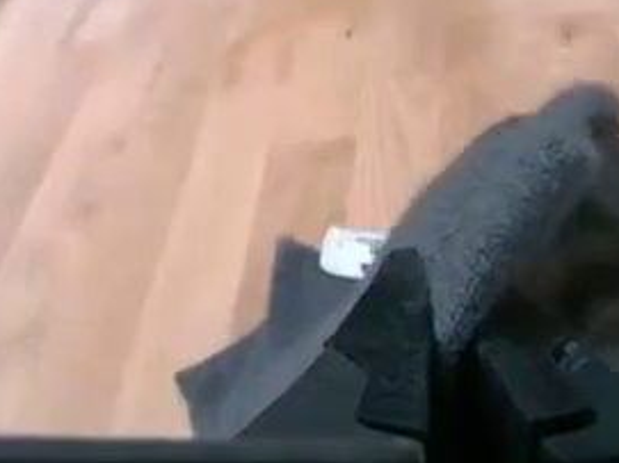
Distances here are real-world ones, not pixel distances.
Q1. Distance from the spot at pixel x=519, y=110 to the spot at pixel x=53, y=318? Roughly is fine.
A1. 10 inches

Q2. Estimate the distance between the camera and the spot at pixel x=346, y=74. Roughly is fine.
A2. 17 inches

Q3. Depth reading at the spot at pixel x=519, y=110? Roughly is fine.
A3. 15 inches

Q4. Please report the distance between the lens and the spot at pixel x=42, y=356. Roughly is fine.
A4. 15 inches

